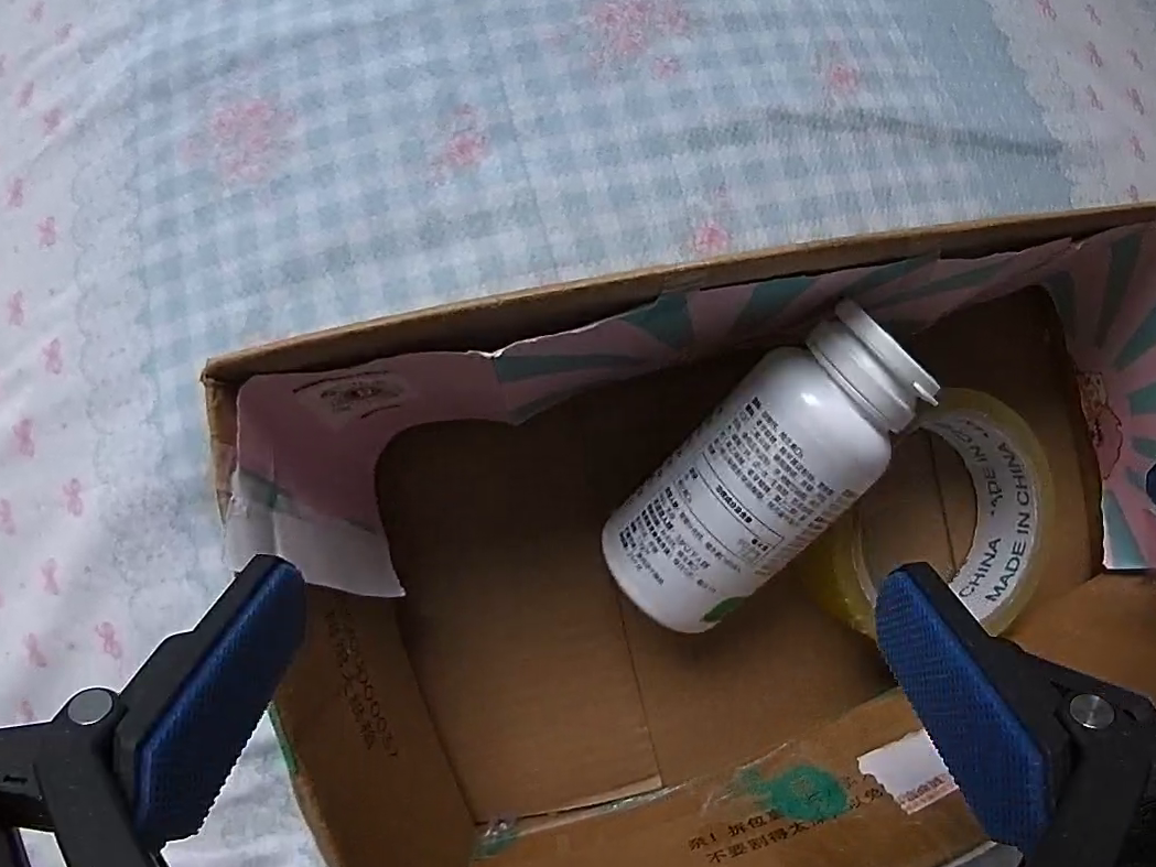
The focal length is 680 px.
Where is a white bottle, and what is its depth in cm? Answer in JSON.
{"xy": [792, 446], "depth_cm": 17.0}
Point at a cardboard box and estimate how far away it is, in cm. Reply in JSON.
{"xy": [541, 789], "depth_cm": 21.3}
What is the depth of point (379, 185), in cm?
24.2
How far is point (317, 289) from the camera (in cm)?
23.4
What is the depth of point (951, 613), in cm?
9.2
